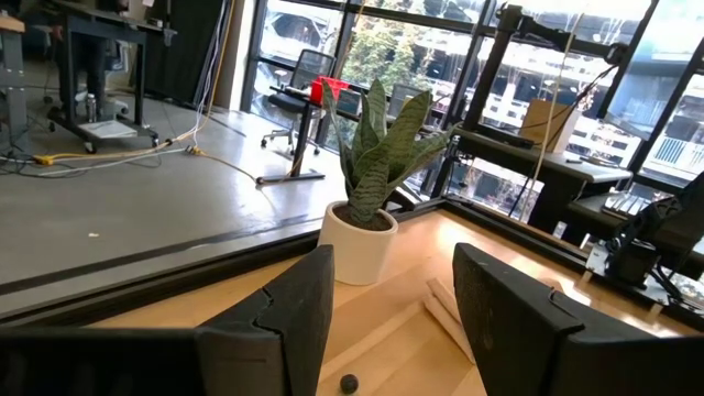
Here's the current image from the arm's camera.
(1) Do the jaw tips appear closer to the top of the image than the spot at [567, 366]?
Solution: Yes.
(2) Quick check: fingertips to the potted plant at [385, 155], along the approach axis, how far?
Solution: 12 in.
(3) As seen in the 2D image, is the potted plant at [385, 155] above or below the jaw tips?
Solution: Above.
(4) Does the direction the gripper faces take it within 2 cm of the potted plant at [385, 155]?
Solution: No.
